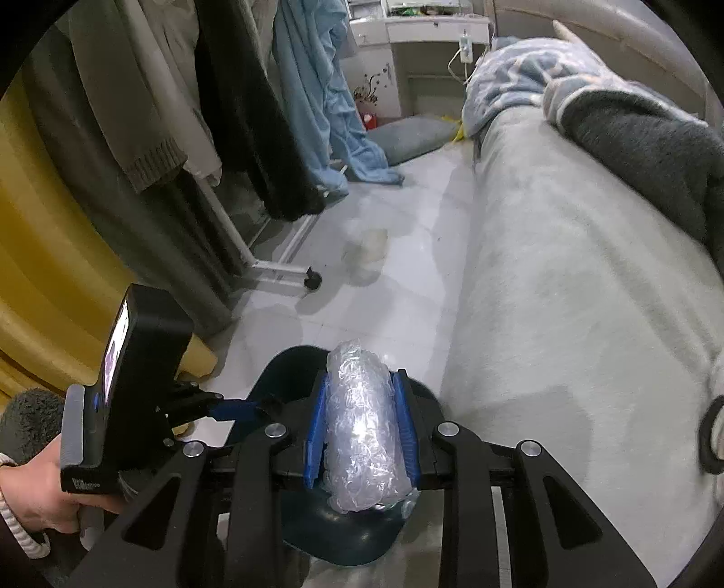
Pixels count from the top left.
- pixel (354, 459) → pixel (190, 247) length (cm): 72.5
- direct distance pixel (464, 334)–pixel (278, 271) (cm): 61.5
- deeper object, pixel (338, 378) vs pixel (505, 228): pixel (505, 228)
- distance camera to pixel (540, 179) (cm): 21.8
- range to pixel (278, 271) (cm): 74.4
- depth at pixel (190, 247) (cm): 61.8
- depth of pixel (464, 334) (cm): 23.3
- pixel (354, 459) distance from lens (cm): 8.1
